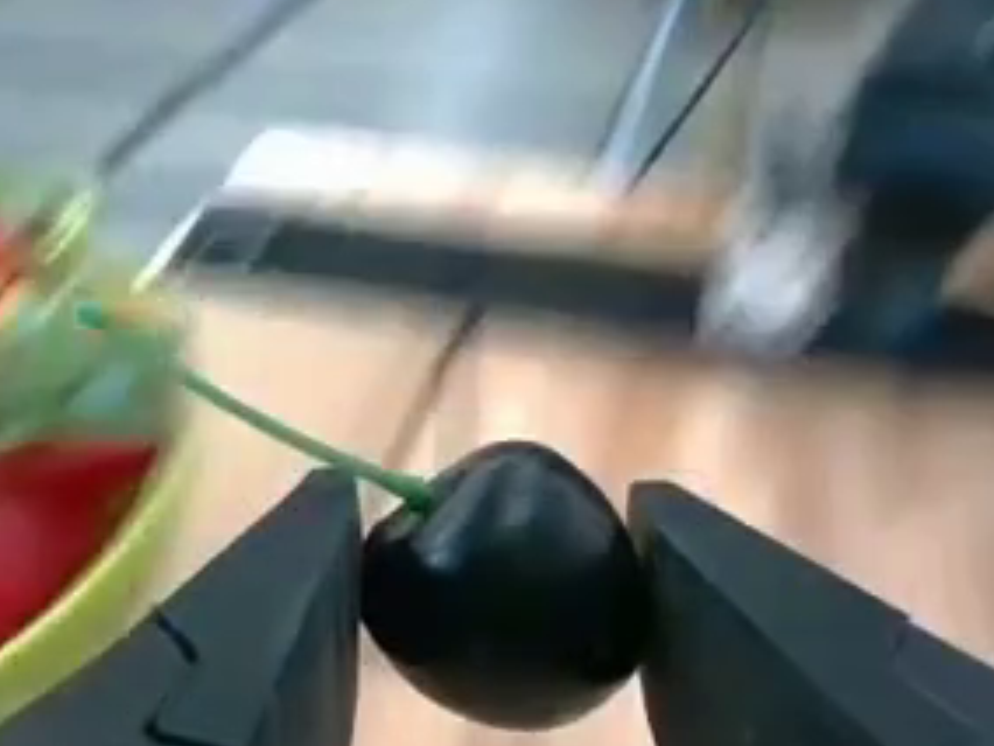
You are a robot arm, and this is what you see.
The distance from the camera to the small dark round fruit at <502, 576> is 9.6cm.
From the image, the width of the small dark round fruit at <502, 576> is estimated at 2.3cm.
